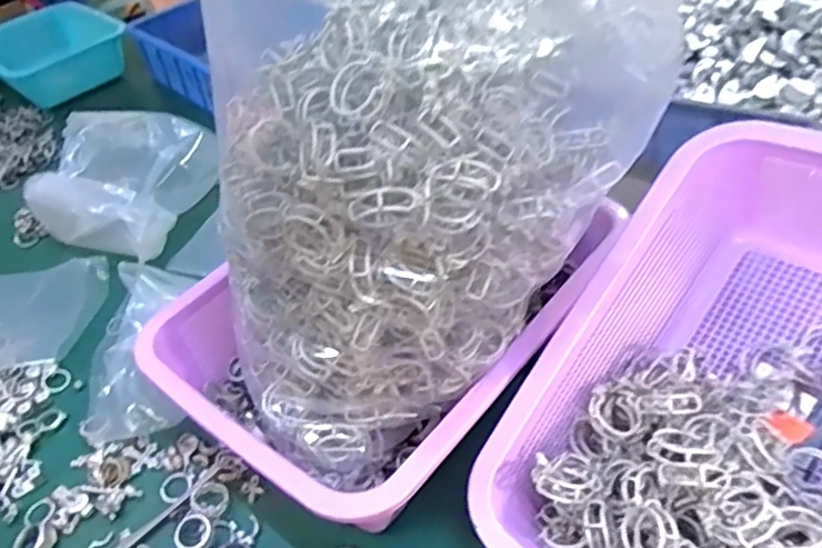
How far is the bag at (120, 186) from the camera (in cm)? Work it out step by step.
Opposite edges: (23, 185), (215, 185)
Real span ≈ 19.4 cm
Span in the image = 215 − 23 = 192 px
Focal length ≈ 660 px
Depth = focal length × real span / span in the image = 660 × 19.4 / 192 = 66.7 cm
